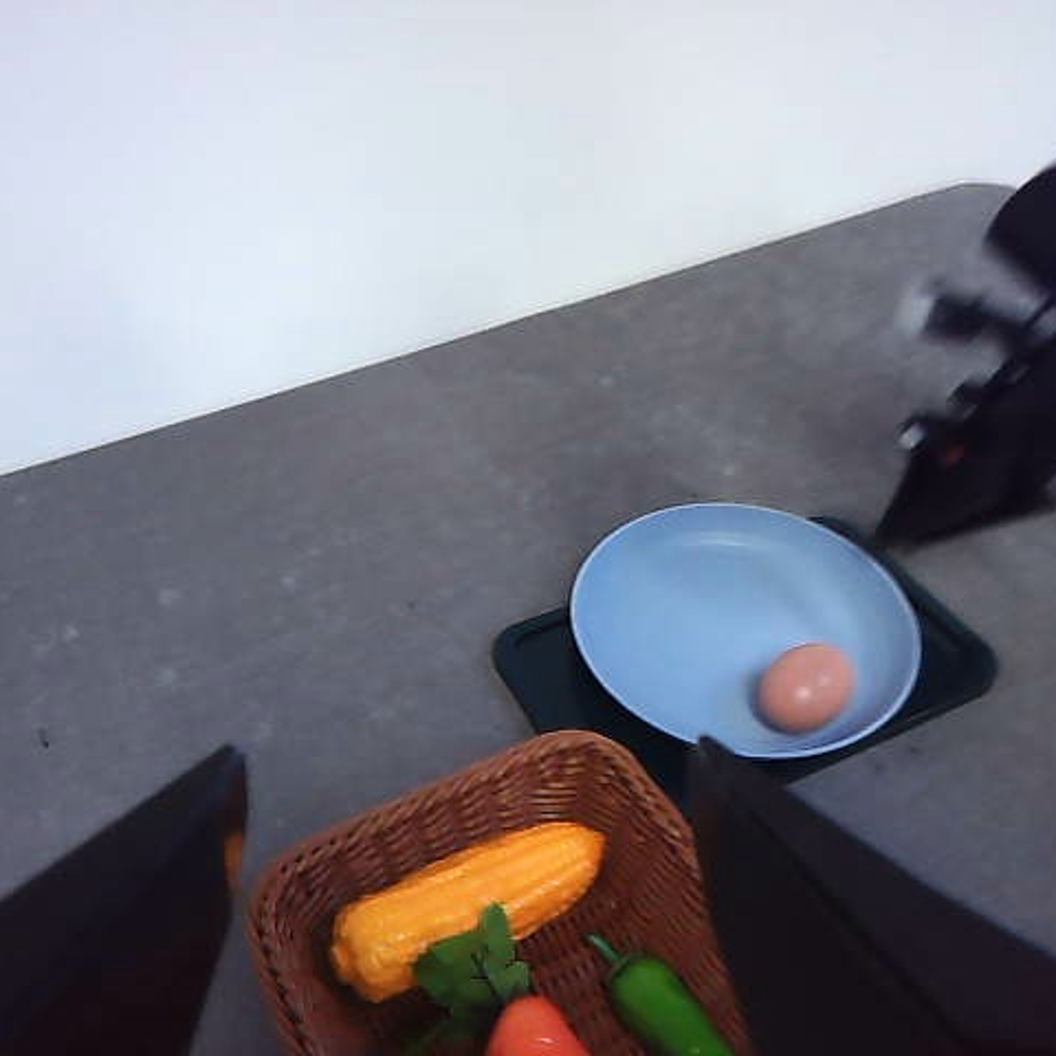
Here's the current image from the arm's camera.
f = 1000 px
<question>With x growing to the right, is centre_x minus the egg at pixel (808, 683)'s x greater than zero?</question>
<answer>No.</answer>
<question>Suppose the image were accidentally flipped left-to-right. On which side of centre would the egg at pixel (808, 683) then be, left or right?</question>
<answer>Left.</answer>
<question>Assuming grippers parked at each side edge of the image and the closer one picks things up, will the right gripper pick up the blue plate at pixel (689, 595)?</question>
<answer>Yes.</answer>
